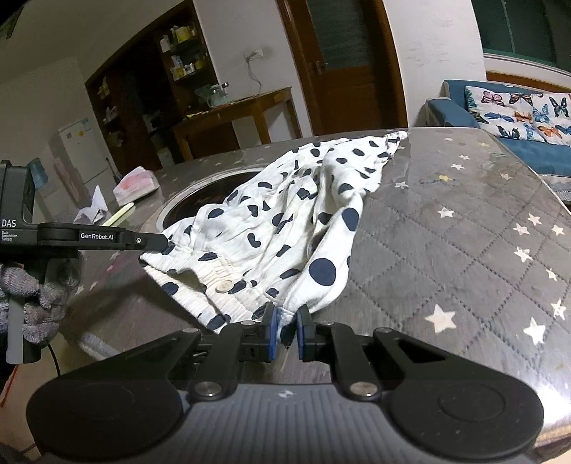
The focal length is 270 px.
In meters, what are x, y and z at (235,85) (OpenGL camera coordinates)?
(-0.477, 1.546, -2.161)

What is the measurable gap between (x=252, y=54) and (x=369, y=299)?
8.184ft

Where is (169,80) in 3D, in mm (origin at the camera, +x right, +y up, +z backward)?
(-1292, 1866, -2319)

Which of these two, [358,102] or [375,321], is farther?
[358,102]

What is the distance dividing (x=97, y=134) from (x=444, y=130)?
4.118 metres

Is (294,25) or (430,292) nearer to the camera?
(430,292)

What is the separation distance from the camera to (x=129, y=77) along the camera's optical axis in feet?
8.805

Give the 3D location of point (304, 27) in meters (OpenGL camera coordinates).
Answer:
(0.162, 1.934, -1.725)

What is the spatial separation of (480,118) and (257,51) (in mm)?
1909

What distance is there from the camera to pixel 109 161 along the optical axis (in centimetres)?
312.8

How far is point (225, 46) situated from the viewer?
1913 millimetres

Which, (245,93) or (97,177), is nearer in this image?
(245,93)

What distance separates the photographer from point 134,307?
0.281m

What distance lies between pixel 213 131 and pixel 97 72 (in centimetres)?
225.1

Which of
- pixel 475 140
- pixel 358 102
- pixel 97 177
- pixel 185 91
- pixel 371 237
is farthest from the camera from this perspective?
pixel 97 177

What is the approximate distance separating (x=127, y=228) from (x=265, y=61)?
2.161 m

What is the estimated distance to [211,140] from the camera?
2.658 meters

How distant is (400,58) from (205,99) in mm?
1859

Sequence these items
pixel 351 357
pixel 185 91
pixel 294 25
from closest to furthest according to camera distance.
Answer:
pixel 351 357
pixel 294 25
pixel 185 91

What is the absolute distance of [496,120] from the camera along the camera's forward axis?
4.070 feet

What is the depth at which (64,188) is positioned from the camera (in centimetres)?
259.6

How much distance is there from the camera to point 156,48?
2.177 m

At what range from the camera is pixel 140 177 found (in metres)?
0.620
